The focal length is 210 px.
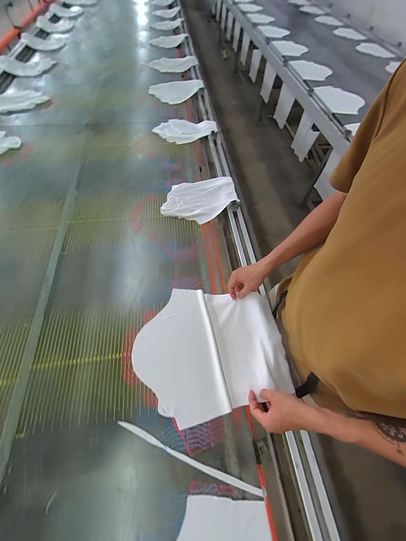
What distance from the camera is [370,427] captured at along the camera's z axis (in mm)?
356

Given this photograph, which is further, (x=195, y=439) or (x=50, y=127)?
(x=50, y=127)

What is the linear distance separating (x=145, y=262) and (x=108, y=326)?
23.2 centimetres

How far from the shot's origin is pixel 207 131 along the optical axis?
3.746ft

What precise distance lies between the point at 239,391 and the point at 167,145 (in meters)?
1.165

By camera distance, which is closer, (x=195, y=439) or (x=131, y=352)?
(x=195, y=439)

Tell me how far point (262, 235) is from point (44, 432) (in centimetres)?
182.0

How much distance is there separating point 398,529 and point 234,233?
1663 millimetres

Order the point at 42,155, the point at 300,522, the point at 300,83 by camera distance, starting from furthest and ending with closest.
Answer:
the point at 300,83
the point at 42,155
the point at 300,522

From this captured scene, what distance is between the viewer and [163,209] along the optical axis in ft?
2.764

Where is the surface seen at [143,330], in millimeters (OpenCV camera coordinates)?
(-171, 171, 603)

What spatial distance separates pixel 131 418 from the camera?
506mm

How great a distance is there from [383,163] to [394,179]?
30 millimetres

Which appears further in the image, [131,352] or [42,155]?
[42,155]

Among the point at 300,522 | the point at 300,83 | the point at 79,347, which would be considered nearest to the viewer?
the point at 300,522

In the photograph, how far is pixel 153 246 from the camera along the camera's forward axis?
0.744 metres

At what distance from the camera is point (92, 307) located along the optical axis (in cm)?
62.5

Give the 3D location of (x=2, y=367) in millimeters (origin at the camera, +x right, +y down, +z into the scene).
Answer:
(-525, 252, 545)

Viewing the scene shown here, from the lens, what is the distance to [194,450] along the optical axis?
47.8cm

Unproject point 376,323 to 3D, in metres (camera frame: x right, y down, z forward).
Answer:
(0.201, 0.061, 0.245)

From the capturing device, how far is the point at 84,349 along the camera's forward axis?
56.9 centimetres

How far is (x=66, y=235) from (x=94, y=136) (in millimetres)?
662

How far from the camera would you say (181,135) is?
44.78 inches
